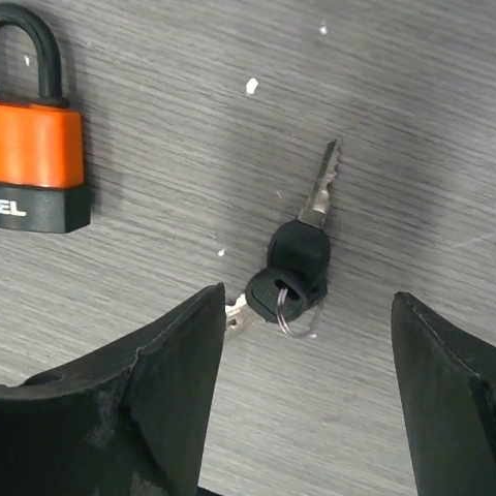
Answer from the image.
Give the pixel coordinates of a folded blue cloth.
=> not in view
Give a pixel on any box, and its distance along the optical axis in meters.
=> box not found
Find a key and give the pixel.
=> [298, 264]
